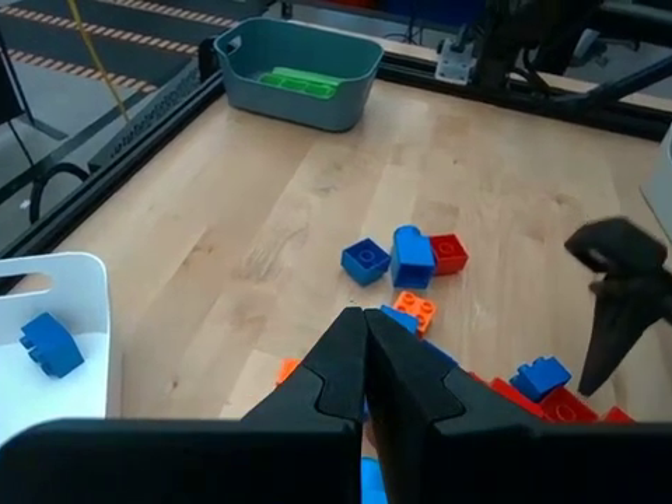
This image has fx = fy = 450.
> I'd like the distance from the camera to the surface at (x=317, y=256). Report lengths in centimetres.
Around 42.4 centimetres.
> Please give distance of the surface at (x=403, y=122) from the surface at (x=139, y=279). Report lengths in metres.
Straight line: 0.407 metres.
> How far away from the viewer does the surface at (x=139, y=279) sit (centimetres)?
Approximately 37.9 centimetres.
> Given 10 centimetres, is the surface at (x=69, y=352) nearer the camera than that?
No
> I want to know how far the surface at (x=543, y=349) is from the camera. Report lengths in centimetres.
Maybe 38.1 centimetres.
